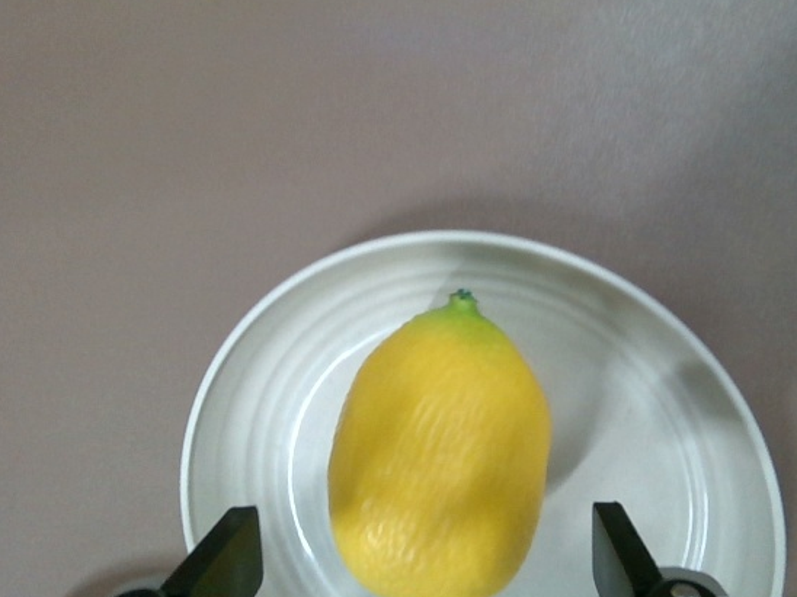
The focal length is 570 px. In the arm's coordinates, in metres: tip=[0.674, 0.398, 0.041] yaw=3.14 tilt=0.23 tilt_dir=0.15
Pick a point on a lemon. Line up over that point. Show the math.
Lemon: at (441, 458)
Going straight down, the gripper lands at: (429, 511)
Offset right in the picture ≈ 0.010 m
Offset up in the picture ≈ 0.027 m
Picture right, in the arm's axes = (cos(yaw), sin(yaw)) = (cos(3.14), sin(3.14)) = (-1.000, 0.002)
Picture up, in the arm's axes = (-sin(yaw), cos(yaw)) = (-0.002, -1.000)
Move = offset right × picture right + offset up × picture up = 0.010 × (-1.000, 0.002) + 0.027 × (-0.002, -1.000) = (-0.010, -0.027) m
Target = tip + move = (0.674, 0.398) + (-0.010, -0.027) = (0.664, 0.371) m
Length of the move = √((-0.010)² + (-0.027)²) = 0.029 m
Lined up before moving (within 0.02 m)? 0.029 ≥ 0.02, so no
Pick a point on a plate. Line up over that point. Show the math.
Plate: at (679, 436)
Going straight down, the gripper lands at: (429, 511)
Offset right in the picture ≈ 0.072 m
Offset up in the picture ≈ 0.017 m
Picture right, in the arm's axes = (cos(yaw), sin(yaw)) = (cos(3.14), sin(3.14)) = (-1.000, 0.002)
Picture up, in the arm's axes = (-sin(yaw), cos(yaw)) = (-0.002, -1.000)
Move = offset right × picture right + offset up × picture up = 0.072 × (-1.000, 0.002) + 0.017 × (-0.002, -1.000) = (-0.072, -0.017) m
Target = tip + move = (0.674, 0.398) + (-0.072, -0.017) = (0.602, 0.381) m
Length of the move = √((-0.072)² + (-0.017)²) = 0.074 m
Lined up before moving (within 0.02 m)? 0.074 ≥ 0.02, so no
